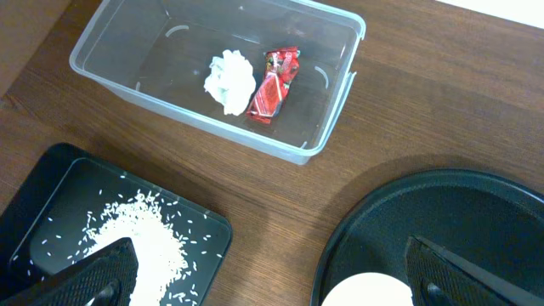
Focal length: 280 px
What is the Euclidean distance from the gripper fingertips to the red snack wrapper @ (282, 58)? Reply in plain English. The straight-line distance between the gripper tips and the red snack wrapper @ (282, 58) is 34.7 centimetres.
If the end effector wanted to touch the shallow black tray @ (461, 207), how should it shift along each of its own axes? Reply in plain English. The TCP reaches the shallow black tray @ (461, 207) after a tool-frame translation of 24.5 centimetres to the right, 14.6 centimetres down and 21.6 centimetres forward.
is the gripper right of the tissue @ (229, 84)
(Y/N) Y
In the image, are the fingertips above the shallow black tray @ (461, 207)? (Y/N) N.
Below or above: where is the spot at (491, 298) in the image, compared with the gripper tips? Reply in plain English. The spot at (491, 298) appears below the gripper tips in the image.
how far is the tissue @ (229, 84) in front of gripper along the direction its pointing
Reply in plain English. The along-axis distance from the fingertips to the tissue @ (229, 84) works out to 30.7 centimetres.
